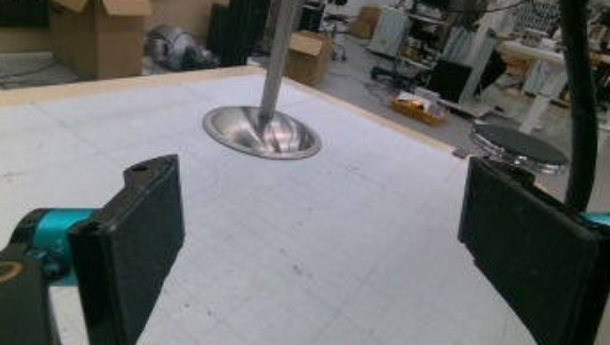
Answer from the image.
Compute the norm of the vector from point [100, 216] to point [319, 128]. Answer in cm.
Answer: 47.2 cm.
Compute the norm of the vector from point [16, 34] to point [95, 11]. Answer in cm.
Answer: 62.9 cm.
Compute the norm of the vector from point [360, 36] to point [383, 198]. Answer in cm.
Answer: 471.5 cm.
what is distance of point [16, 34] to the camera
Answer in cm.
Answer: 206.3 cm.
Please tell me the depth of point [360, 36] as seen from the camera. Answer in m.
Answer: 4.754 m.
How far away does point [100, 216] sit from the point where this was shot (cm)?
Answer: 6.6 cm.
